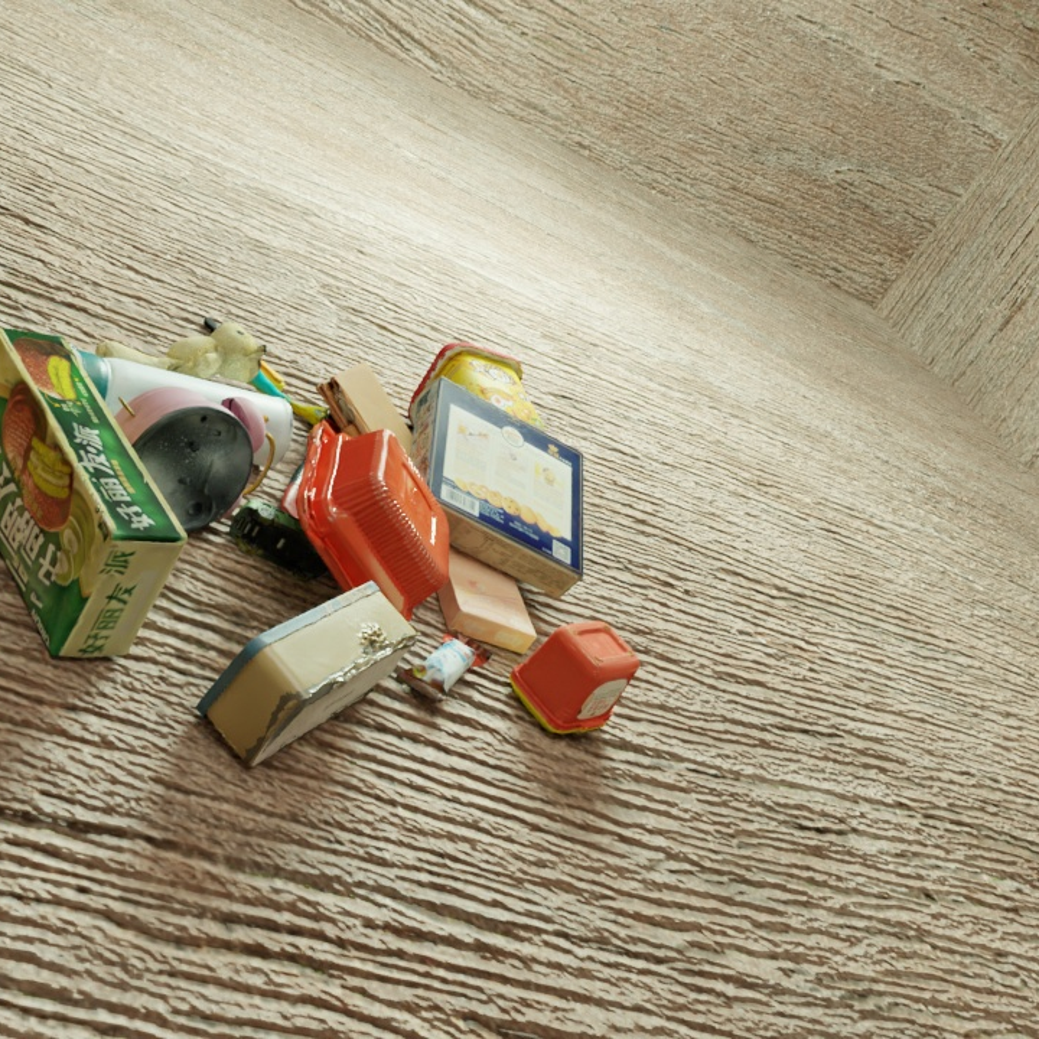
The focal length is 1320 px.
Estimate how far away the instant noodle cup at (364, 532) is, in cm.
112.7
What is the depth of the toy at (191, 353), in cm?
123.3
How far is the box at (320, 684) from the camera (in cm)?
95.1
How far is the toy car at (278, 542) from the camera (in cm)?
112.0
